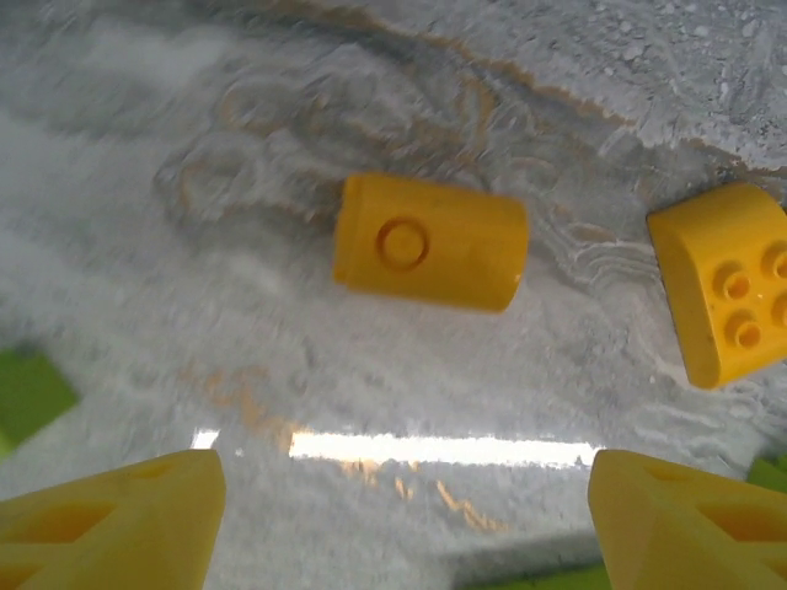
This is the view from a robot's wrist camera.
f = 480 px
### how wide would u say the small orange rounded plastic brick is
The small orange rounded plastic brick is roughly 3.1 cm across.

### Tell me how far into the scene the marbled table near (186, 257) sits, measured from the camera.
Along the camera's viewing axis, the marbled table is 14.3 cm out.

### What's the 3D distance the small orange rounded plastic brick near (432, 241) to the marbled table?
The 3D distance between the small orange rounded plastic brick and the marbled table comes to 7.5 cm.

